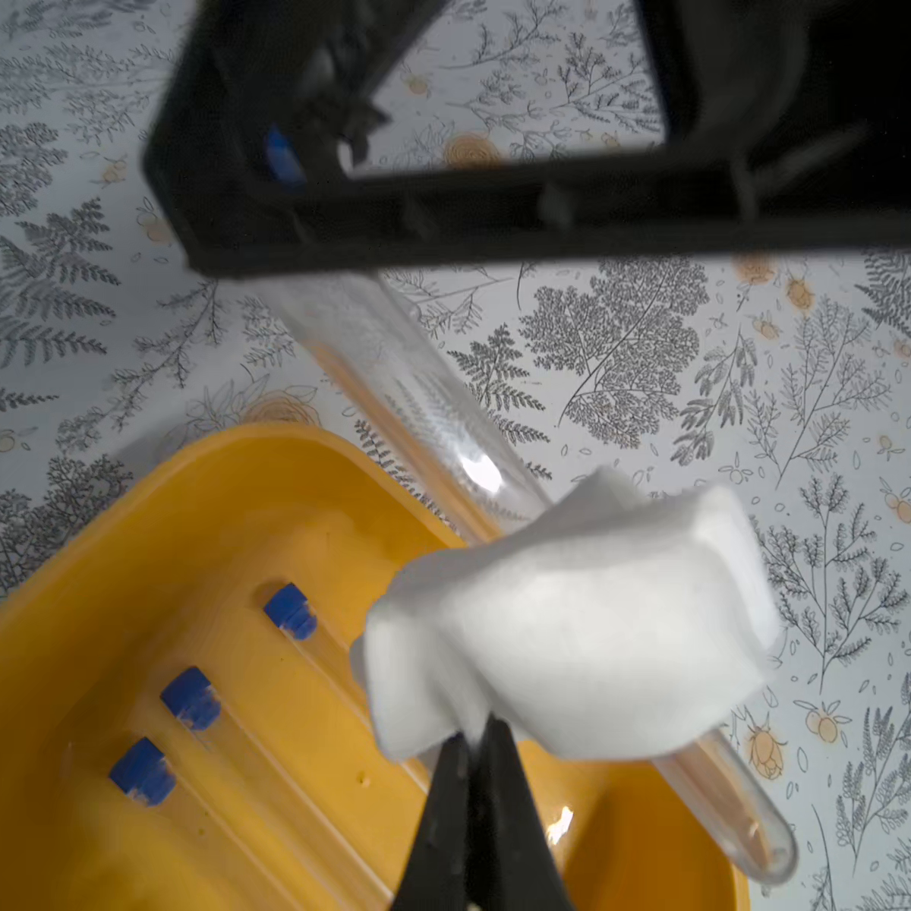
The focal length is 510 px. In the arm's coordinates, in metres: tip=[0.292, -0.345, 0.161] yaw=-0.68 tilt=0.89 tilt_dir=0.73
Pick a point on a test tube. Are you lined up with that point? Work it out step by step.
Test tube: at (304, 827)
Where the gripper would land if it went straight down: (410, 711)
Offset right in the image ≈ -0.039 m
Offset up in the image ≈ -0.037 m
Image right, in the arm's axes = (cos(yaw), sin(yaw)) = (cos(-0.68), sin(-0.68)) = (0.778, -0.629)
Image up, in the arm's axes = (-sin(yaw), cos(yaw)) = (0.629, 0.778)
Move = offset right · image right + offset up · image up = -0.039 · (0.778, -0.629) + (-0.037) · (0.629, 0.778) = (-0.054, -0.004) m
Target = tip + move = (0.292, -0.345) + (-0.054, -0.004) = (0.238, -0.349) m
Length of the move = √((-0.054)² + (-0.004)²) = 0.054 m
Lined up (within 0.02 m)? 0.054 ≥ 0.02, so no
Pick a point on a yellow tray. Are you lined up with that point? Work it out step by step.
Yellow tray: at (4, 827)
Where the gripper would land if it went straight down: (410, 711)
Offset right in the image ≈ -0.126 m
Offset up in the image ≈ -0.027 m
Image right, in the arm's axes = (cos(yaw), sin(yaw)) = (cos(-0.68), sin(-0.68)) = (0.778, -0.629)
Image up, in the arm's axes = (-sin(yaw), cos(yaw)) = (0.629, 0.778)
Move = offset right · image right + offset up · image up = -0.126 · (0.778, -0.629) + (-0.027) · (0.629, 0.778) = (-0.115, 0.058) m
Target = tip + move = (0.292, -0.345) + (-0.115, 0.058) = (0.177, -0.287) m
Length of the move = √((-0.115)² + 0.058²) = 0.129 m
Lined up (within 0.02 m)? 0.129 ≥ 0.02, so no
